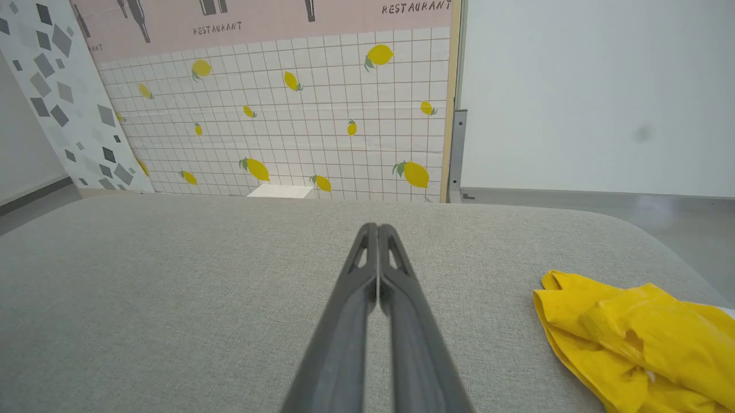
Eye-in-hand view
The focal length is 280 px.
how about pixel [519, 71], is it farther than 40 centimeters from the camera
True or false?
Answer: True
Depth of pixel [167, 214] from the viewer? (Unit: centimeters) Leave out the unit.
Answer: 46.4
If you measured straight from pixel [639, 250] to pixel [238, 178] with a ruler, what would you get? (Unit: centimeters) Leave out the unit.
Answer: 115.3
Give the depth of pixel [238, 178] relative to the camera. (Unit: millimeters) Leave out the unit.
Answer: 1114
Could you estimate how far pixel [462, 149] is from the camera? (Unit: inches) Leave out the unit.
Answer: 37.4
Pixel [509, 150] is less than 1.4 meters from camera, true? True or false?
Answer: True
